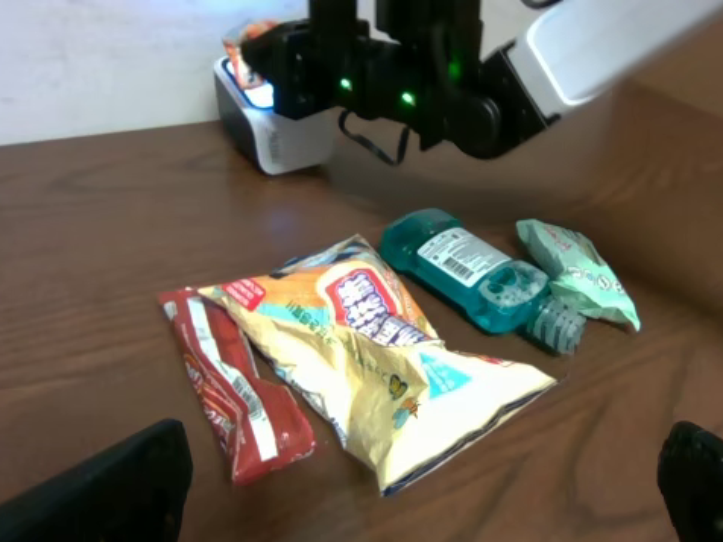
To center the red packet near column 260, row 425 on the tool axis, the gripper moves 8.3 cm to the left and 11.2 cm down.
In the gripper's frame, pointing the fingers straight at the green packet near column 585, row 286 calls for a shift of 12.6 cm to the right and 10.3 cm down.
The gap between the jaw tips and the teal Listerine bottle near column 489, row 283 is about 27.8 cm.
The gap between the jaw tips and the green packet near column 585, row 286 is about 31.2 cm.
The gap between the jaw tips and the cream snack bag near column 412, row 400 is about 15.0 cm.
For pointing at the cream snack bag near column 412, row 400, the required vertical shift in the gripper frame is down.
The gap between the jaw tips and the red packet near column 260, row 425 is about 18.7 cm.
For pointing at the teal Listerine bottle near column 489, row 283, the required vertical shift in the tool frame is down.
